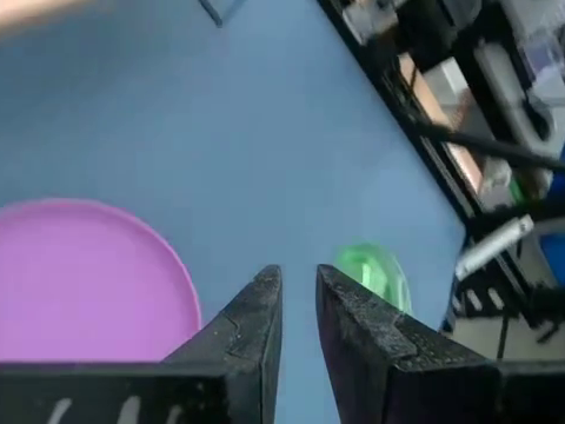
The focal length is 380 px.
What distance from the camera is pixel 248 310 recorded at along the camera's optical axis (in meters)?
0.074

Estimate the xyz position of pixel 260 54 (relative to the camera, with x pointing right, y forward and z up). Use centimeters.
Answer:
(-2.7, 46.5, 19.1)

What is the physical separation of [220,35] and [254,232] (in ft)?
0.748

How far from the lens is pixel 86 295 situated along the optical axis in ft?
0.892

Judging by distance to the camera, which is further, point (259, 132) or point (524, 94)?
point (524, 94)

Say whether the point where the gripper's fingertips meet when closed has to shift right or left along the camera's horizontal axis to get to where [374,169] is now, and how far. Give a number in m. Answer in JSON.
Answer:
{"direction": "right", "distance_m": 0.129}

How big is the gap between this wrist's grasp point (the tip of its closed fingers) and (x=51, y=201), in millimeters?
227

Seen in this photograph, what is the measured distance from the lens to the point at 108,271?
0.934 feet

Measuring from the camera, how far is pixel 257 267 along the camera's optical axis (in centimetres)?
38.4

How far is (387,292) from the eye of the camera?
1.653ft

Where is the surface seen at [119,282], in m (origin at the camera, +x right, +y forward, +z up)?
(-0.125, 0.288, -0.054)

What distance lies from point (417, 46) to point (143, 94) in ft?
1.444

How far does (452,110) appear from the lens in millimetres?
765

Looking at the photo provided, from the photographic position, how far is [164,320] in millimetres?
301

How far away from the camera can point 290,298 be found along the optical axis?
0.401 m

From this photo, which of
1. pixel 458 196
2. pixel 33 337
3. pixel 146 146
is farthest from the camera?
pixel 458 196

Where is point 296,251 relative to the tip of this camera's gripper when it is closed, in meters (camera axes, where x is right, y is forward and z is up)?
(0.008, 0.313, -0.023)

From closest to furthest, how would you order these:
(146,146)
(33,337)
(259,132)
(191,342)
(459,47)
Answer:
(191,342) < (33,337) < (146,146) < (259,132) < (459,47)

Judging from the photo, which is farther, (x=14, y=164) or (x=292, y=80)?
(x=292, y=80)

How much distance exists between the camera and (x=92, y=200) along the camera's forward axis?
0.979 feet

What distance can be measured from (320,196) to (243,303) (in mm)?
401

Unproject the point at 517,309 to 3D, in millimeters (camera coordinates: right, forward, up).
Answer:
(473, 775, -196)

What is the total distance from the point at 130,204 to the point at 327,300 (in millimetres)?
268

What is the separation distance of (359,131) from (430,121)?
0.165 m

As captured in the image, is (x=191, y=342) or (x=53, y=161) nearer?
(x=191, y=342)

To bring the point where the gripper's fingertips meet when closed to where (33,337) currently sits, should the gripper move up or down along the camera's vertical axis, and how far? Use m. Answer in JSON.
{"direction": "down", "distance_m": 0.063}

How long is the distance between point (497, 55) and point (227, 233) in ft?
2.677
